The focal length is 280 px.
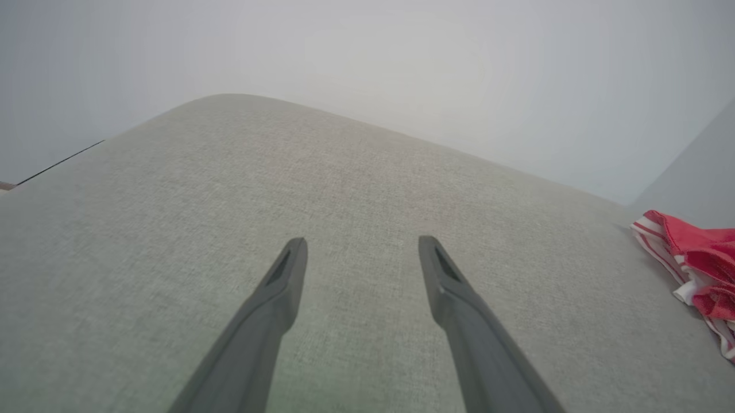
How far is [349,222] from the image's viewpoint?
0.231m

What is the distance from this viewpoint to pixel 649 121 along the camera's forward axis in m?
0.534

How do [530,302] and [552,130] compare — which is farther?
[552,130]

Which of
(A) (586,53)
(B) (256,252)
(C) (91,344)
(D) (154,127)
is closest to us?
(C) (91,344)

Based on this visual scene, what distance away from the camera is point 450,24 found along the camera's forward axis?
50.0 centimetres

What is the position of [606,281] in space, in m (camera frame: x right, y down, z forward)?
(0.214, 0.055, 0.242)

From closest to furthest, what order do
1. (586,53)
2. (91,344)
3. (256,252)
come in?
(91,344), (256,252), (586,53)

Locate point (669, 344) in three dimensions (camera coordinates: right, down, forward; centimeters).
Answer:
(23.7, 9.8, 20.5)

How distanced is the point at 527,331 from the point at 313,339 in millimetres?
144

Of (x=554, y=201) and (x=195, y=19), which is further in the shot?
(x=195, y=19)

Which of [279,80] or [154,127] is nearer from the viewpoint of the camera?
[154,127]

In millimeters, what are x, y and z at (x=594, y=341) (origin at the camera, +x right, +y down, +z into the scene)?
(162, 87, 194)

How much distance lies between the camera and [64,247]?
0.561ft

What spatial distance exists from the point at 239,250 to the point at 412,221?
14.0cm

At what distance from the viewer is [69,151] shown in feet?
2.396

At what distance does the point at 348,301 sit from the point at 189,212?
0.455ft

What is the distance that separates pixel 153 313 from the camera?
152 mm

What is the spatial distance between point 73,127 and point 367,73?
32.11 inches

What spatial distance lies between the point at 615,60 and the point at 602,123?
119 millimetres

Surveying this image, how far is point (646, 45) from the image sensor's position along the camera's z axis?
0.461 metres

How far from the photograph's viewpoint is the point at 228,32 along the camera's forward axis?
0.571m

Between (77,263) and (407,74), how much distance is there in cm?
57.7

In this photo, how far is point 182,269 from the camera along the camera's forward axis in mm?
173
